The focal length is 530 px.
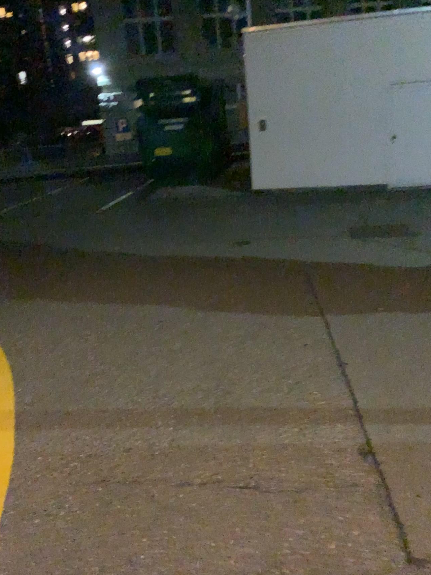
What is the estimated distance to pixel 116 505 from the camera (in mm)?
2208

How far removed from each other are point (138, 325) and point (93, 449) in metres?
1.81

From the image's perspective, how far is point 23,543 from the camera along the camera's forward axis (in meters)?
2.04

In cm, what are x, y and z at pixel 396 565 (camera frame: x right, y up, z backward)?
(60, -93, -178)

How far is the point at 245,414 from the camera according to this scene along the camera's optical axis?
288 cm

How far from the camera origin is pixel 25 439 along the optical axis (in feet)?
9.20

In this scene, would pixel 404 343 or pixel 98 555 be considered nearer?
pixel 98 555

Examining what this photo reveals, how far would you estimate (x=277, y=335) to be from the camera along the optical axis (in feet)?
13.1

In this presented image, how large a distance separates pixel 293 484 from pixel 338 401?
0.81m

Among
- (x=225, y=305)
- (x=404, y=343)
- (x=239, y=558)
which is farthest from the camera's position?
(x=225, y=305)

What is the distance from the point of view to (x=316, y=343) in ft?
12.4

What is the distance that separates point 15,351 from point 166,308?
1.36 metres

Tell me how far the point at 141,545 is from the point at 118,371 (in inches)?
65.7

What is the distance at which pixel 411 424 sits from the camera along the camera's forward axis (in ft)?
8.62

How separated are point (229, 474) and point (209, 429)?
428 mm

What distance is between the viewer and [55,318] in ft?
15.8

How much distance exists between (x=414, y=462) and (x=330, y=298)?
255 centimetres

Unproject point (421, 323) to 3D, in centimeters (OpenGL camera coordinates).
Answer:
(153, -27, -399)

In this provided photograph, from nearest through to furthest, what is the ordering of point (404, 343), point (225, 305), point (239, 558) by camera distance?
point (239, 558), point (404, 343), point (225, 305)

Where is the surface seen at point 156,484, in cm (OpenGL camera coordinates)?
(-26, -86, -232)

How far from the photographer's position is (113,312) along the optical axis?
189 inches

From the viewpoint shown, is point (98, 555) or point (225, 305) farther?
point (225, 305)
